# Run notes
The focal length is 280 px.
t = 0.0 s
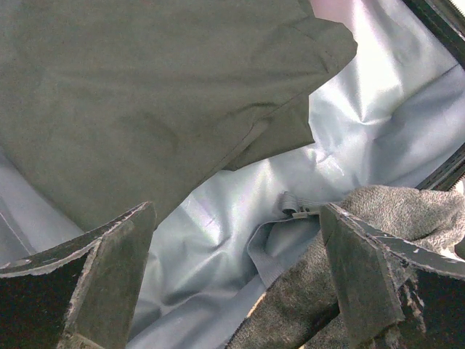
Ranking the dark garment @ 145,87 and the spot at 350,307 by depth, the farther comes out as the dark garment @ 145,87.
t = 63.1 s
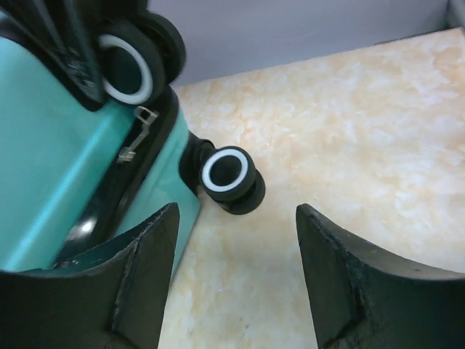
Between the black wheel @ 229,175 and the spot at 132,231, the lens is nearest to the spot at 132,231.
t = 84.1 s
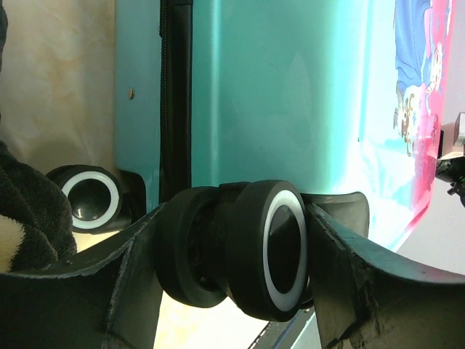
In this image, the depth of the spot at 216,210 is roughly 12.0 cm.
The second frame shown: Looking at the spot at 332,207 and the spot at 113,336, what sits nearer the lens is the spot at 113,336.
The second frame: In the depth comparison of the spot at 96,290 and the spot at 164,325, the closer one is the spot at 96,290.
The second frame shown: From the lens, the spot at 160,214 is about 12.6 cm away.
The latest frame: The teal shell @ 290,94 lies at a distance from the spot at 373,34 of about 5.6 cm.
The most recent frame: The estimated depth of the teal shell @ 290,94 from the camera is 14.1 cm.
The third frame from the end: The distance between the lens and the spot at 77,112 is 24.2 cm.
